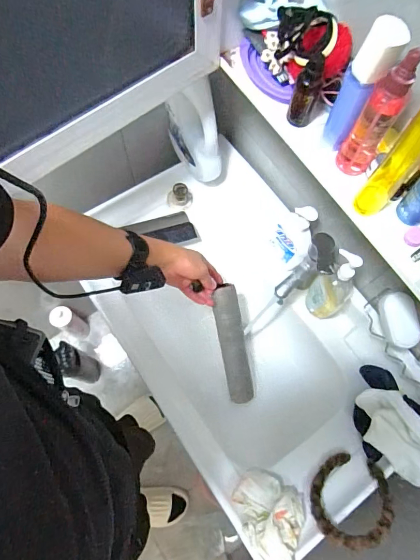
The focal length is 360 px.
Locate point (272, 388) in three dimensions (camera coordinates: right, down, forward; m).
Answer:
(0.144, 0.246, 0.793)

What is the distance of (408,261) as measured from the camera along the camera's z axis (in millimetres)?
448

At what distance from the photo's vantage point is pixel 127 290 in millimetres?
541

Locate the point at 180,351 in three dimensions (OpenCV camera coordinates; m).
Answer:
(-0.066, 0.166, 0.823)

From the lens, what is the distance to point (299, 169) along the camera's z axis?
742mm

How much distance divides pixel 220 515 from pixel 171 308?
923 millimetres

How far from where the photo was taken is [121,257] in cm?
53.6

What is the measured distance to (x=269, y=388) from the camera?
0.794m

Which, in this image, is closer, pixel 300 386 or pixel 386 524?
pixel 386 524

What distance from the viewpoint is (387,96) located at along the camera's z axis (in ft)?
1.279

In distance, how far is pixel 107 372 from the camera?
4.883 ft

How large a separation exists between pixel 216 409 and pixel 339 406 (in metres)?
0.263

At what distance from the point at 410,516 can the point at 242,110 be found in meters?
0.948

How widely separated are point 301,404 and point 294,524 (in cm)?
22.2

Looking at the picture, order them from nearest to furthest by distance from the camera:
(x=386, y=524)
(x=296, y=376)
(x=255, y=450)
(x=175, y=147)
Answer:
(x=386, y=524)
(x=255, y=450)
(x=296, y=376)
(x=175, y=147)

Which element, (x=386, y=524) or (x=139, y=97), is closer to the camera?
(x=139, y=97)

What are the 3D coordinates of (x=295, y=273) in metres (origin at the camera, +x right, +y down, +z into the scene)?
(0.170, -0.010, 0.695)

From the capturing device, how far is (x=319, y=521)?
603mm

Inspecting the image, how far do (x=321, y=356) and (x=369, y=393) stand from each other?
14.3 cm

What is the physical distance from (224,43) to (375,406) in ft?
2.194

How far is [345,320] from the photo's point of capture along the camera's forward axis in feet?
2.537

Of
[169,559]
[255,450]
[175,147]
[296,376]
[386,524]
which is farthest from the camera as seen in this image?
[169,559]

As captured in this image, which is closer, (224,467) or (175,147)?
(224,467)
